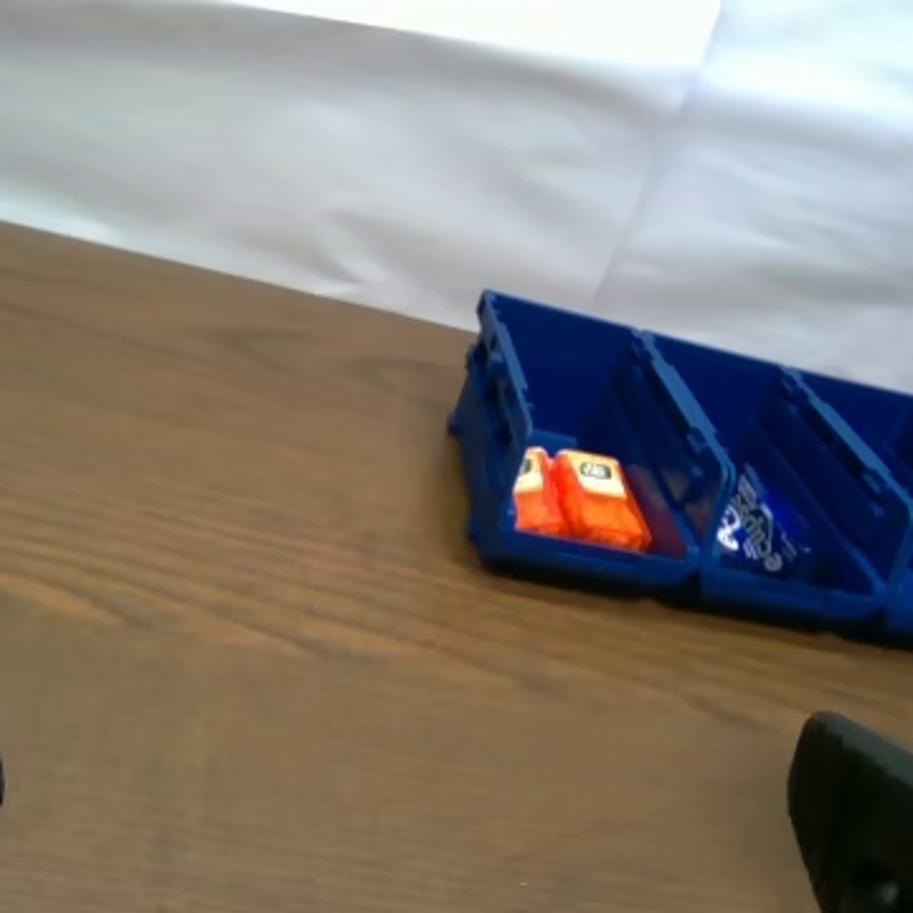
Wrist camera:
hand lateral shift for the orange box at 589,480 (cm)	9 right
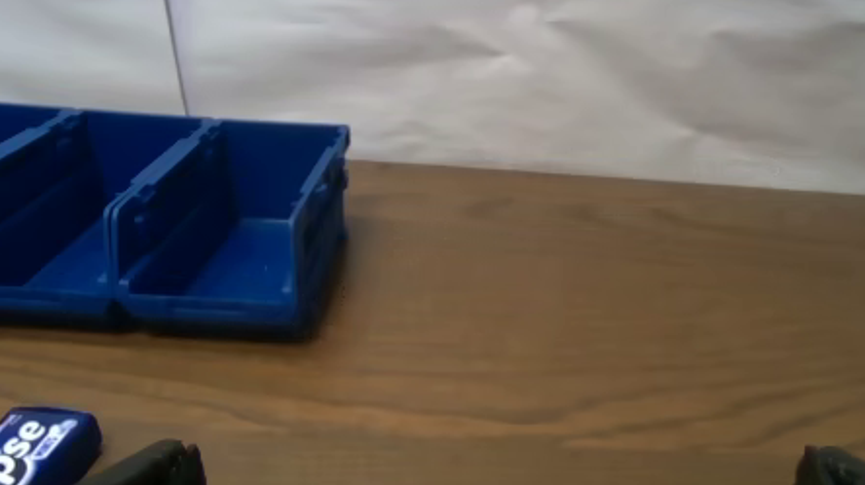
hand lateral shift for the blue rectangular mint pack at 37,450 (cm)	20 left
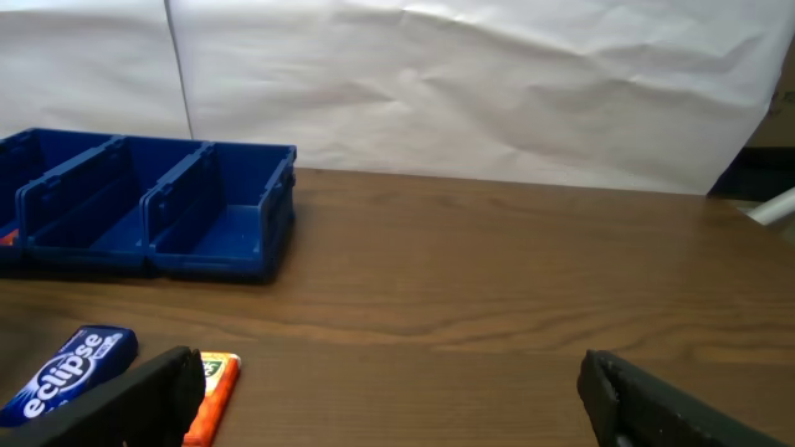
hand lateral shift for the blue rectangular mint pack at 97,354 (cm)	20 left
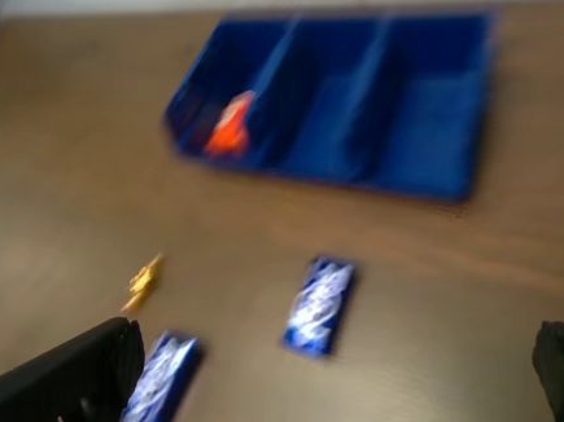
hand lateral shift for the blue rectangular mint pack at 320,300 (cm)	2 left
